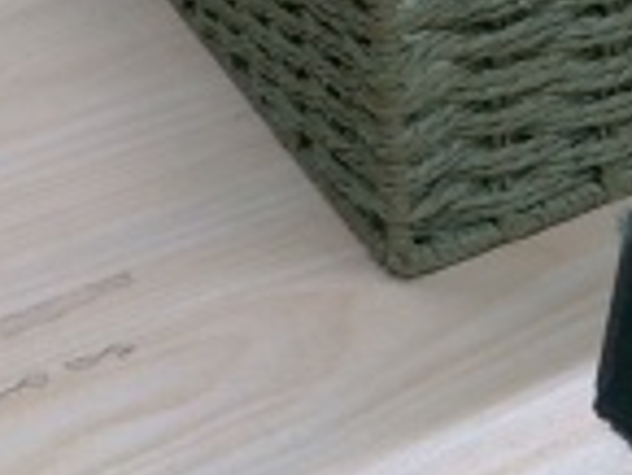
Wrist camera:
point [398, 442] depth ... 218 millimetres.
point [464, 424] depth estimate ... 220 millimetres.
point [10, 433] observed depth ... 228 millimetres.
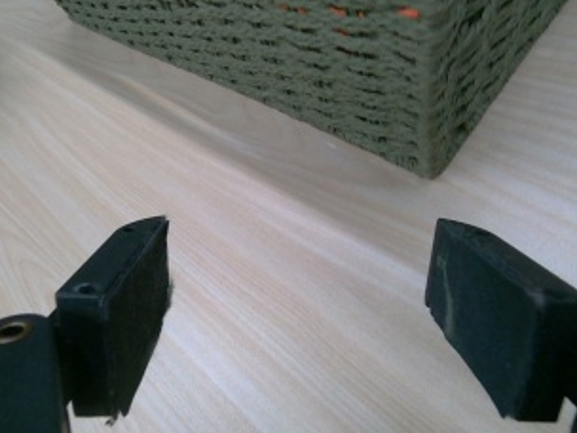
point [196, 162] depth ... 261 millimetres.
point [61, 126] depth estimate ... 325 millimetres.
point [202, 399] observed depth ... 199 millimetres.
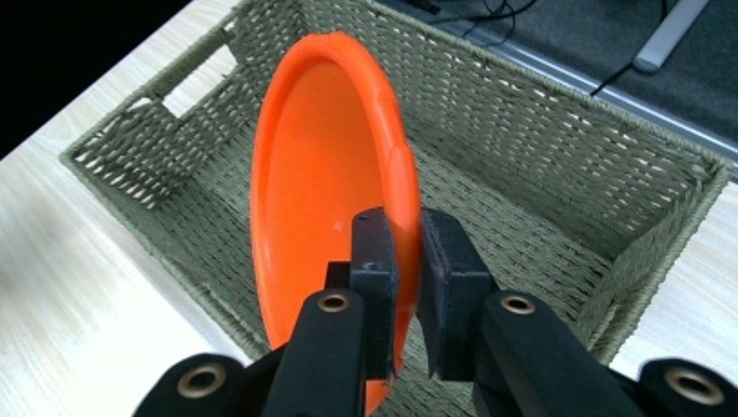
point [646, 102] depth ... 1089 millimetres.
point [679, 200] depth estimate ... 263 millimetres.
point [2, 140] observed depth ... 577 millimetres.
